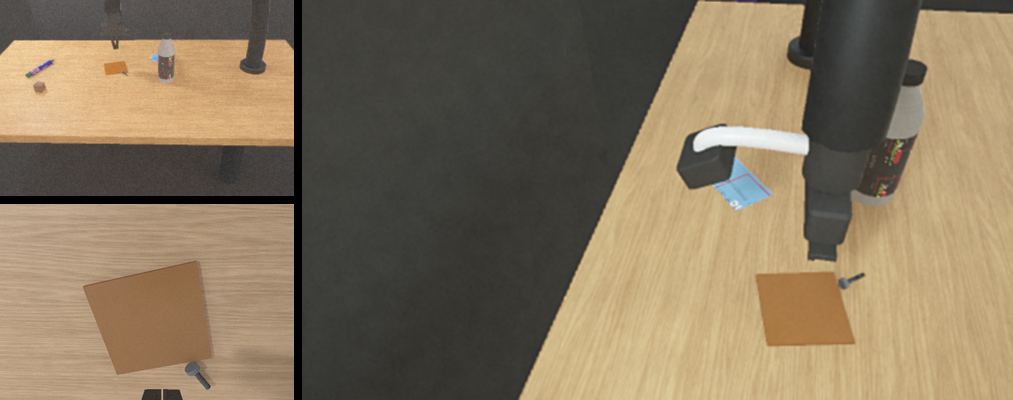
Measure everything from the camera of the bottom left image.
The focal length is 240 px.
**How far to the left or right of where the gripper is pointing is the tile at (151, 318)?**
Something like 0.3 inches to the left.

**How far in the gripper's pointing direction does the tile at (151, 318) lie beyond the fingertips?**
It's 2.9 inches.

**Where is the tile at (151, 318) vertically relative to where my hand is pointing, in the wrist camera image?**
Just 0.1 inches up.

